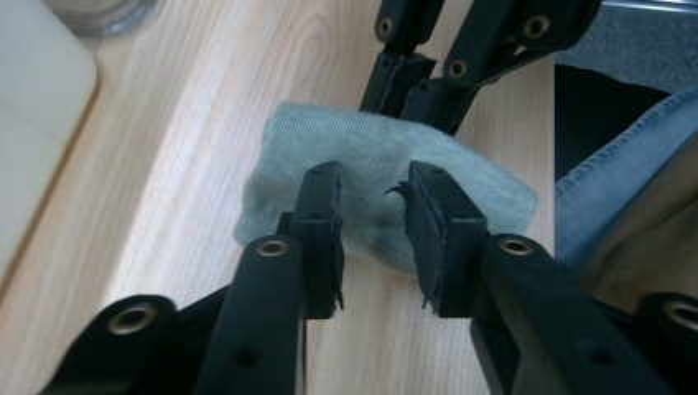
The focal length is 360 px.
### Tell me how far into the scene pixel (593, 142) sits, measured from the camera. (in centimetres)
23.1 centimetres

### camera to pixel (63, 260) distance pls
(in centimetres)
15.3 centimetres

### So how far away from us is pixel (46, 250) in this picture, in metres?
0.155 metres

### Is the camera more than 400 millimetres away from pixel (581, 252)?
no

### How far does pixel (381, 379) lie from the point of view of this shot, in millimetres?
128 millimetres

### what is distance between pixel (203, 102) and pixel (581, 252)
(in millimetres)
230 millimetres

